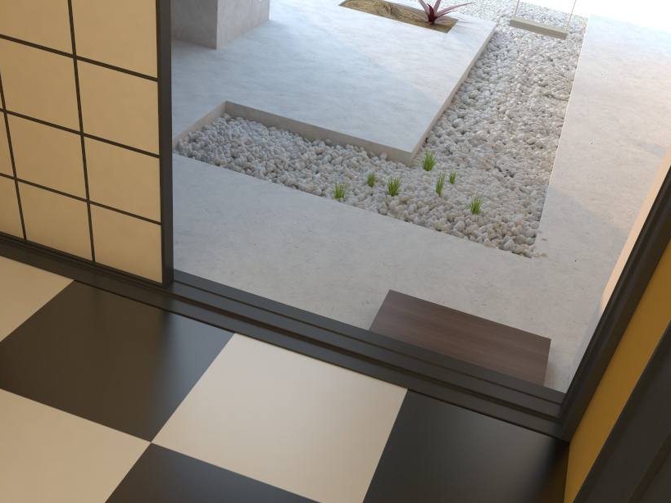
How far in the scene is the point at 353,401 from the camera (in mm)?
2419

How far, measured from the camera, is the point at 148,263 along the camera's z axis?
9.08ft

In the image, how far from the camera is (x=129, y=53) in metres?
2.37

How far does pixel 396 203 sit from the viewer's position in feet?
12.8

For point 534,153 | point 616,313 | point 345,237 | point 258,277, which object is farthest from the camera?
point 534,153

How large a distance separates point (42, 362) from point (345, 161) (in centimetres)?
232

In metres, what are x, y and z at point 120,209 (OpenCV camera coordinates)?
(-0.78, -0.15, 2.69)

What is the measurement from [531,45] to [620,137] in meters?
2.02

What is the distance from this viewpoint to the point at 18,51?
2.50 m

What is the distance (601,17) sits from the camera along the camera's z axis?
8.23 metres

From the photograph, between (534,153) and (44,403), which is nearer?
(44,403)

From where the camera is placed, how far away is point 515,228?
12.8ft

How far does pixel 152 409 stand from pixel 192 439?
0.18 metres

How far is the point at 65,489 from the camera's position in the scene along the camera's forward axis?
198cm

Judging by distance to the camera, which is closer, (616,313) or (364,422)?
(616,313)

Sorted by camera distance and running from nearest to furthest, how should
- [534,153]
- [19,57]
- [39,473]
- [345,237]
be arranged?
[39,473]
[19,57]
[345,237]
[534,153]

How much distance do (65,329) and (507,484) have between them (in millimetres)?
1586

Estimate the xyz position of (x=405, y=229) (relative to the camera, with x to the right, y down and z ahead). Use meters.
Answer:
(0.36, -0.11, 3.72)

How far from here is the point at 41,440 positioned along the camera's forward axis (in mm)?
2113

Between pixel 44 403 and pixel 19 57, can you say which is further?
pixel 19 57

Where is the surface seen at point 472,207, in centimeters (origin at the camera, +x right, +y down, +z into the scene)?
(75, -24, 399)

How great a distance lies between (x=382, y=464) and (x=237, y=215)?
1.75 meters

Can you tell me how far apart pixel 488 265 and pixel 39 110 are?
207 centimetres
